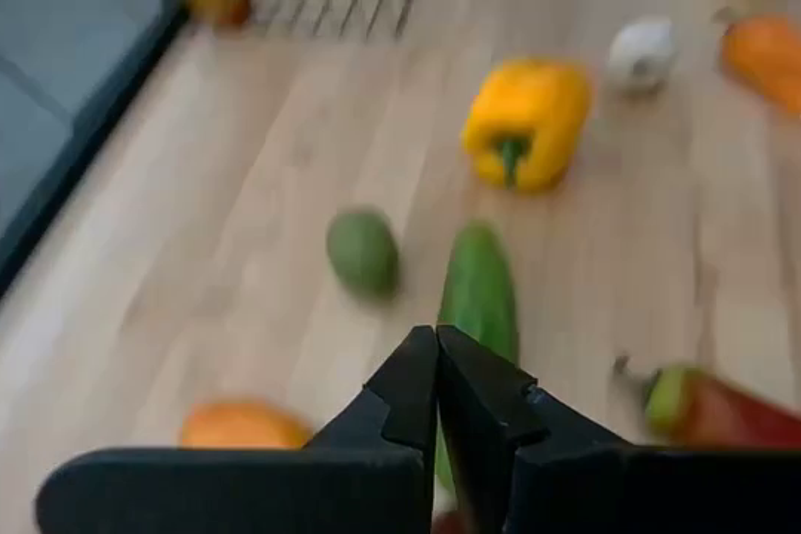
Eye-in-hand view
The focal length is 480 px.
After rotating the image 360 degrees, does the yellow pepper near (530, 104) appear to the left of the orange fruit near (227, 423)?
A: no
B: yes
Answer: A: no
If the yellow pepper near (530, 104) slid into the orange fruit near (227, 423), which way would the orange fruit near (227, 423) get knocked from the camera's view, left or right?
A: right
B: left
Answer: B: left
